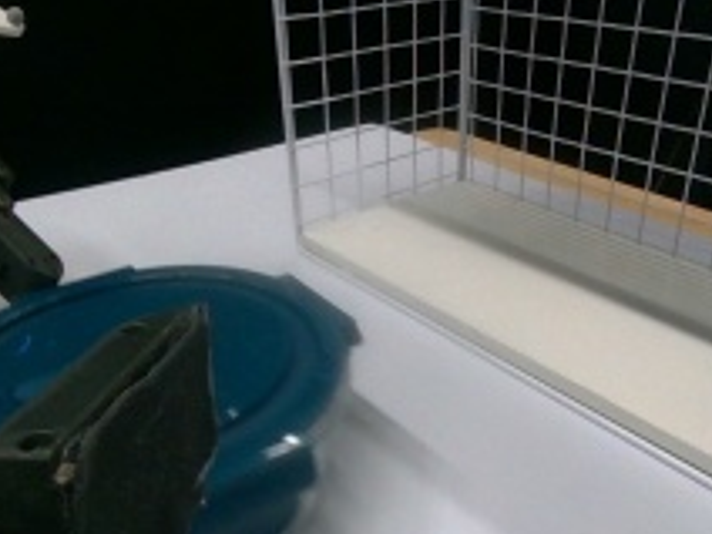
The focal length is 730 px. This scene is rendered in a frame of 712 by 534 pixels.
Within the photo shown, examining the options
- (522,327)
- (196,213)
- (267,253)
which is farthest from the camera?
(196,213)

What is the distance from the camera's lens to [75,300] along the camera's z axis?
0.31 metres

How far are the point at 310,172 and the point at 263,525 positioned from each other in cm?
44.3

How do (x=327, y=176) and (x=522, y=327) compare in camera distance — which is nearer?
(x=522, y=327)

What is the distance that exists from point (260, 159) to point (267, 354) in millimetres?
421

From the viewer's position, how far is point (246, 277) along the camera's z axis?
32.3cm

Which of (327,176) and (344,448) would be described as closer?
(344,448)

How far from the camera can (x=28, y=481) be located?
0.215 feet

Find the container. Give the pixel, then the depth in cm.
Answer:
(263,371), 27.0 cm

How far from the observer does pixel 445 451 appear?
315mm

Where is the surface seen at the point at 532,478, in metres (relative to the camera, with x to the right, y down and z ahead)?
(0.074, 0.089, 0.297)

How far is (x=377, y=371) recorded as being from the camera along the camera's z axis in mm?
374

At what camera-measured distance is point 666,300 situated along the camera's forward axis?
39.7 centimetres

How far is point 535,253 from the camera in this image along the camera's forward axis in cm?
45.3

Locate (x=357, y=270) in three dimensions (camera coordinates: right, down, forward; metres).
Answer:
(0.002, 0.003, 0.451)

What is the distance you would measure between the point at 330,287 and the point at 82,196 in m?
0.26

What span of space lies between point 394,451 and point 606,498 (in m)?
0.09

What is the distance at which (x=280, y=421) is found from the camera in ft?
0.77
